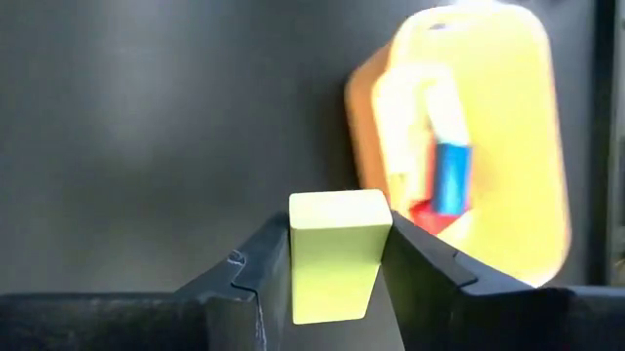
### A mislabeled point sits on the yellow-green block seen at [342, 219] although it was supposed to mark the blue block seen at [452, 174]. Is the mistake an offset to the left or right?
left

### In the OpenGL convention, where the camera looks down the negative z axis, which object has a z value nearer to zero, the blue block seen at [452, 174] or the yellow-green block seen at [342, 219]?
the yellow-green block

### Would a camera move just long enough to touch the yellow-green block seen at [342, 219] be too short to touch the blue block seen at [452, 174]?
yes

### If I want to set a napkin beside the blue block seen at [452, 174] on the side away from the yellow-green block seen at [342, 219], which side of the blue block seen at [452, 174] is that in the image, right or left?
right

